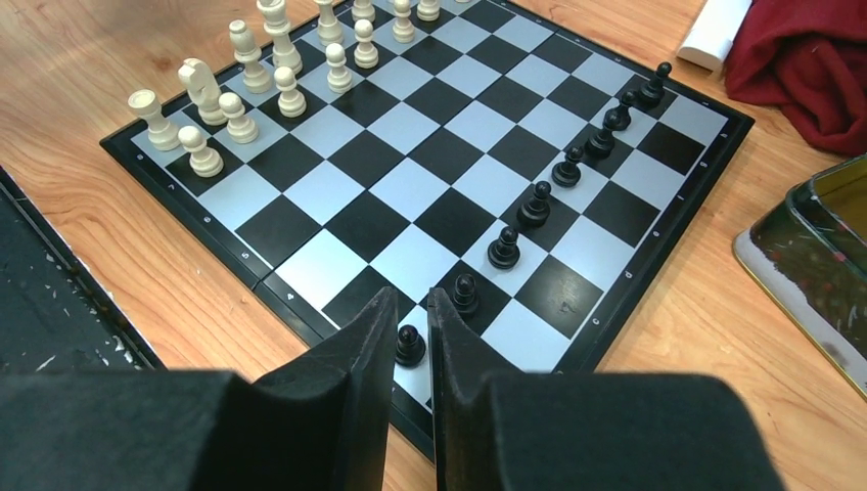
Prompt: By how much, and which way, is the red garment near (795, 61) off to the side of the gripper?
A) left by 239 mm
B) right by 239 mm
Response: B

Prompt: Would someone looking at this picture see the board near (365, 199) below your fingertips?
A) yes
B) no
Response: B

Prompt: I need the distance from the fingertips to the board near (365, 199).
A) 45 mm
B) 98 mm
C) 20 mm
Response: B

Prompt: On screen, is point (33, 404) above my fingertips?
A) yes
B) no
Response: B

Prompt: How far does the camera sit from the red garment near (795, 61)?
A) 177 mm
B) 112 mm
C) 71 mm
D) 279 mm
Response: D

